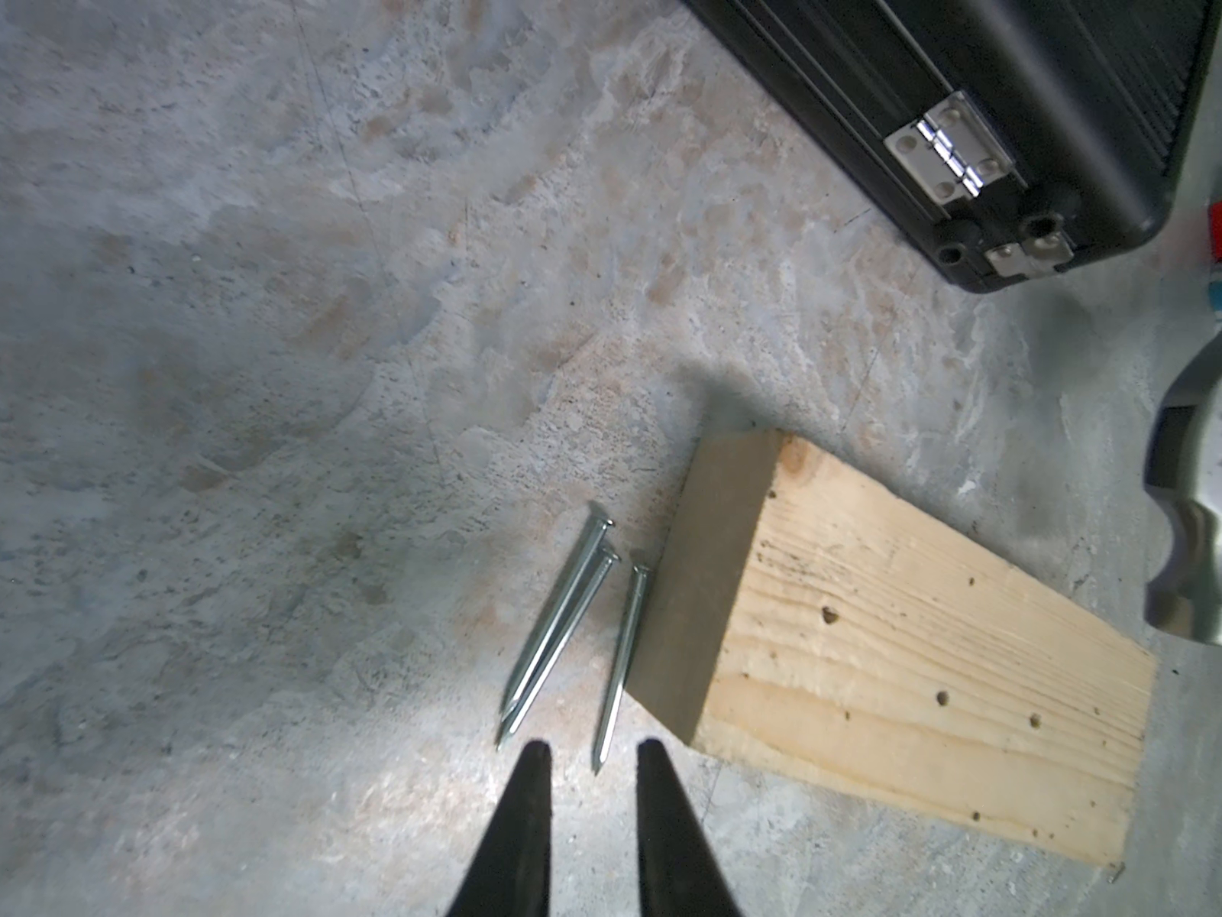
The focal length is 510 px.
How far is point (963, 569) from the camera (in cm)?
16.0
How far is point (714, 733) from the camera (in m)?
0.124
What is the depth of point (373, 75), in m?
0.134
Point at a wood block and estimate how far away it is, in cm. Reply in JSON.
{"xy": [858, 657], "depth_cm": 14.2}
